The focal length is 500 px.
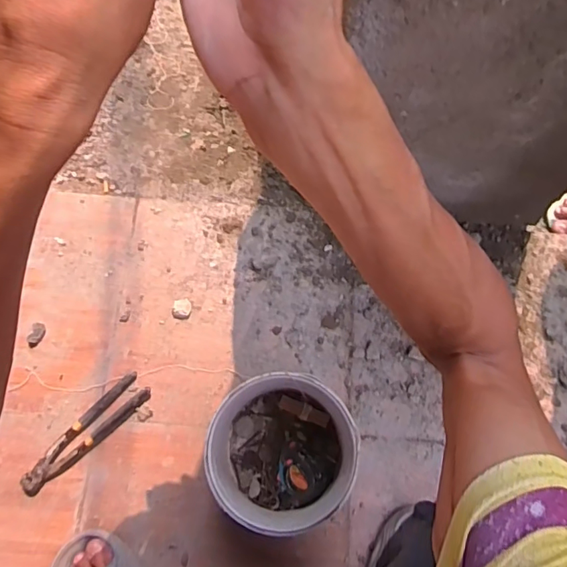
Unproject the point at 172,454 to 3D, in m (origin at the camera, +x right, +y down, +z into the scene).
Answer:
(-0.173, 0.266, 0.773)

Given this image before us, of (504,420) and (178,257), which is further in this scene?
(178,257)

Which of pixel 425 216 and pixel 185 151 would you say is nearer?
pixel 425 216

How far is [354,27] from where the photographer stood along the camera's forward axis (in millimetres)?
511

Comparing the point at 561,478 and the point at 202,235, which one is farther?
the point at 202,235

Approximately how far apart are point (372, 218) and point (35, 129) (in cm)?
16.9

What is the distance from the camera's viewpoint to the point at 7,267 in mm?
243

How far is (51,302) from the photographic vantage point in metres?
0.852

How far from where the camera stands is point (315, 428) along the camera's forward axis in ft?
2.498

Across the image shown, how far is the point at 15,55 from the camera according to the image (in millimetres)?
190

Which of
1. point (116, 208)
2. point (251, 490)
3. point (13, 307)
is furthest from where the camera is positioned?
point (116, 208)

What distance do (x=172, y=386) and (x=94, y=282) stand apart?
23.1cm

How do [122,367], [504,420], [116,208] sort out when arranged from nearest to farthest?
[504,420] < [122,367] < [116,208]

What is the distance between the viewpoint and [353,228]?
28.5 cm

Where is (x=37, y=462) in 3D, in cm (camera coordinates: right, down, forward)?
(-37.5, 27.2, 75.6)

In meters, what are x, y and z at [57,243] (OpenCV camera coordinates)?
(-0.408, -0.072, 0.893)

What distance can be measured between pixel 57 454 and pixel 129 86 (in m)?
0.657

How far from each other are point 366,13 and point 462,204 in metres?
0.427

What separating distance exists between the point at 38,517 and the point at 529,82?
88.7 centimetres

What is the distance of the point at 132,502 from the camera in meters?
0.744

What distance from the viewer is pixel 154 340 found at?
2.734 ft

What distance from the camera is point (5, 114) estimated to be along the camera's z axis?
19.7 centimetres

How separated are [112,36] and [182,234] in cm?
70.3
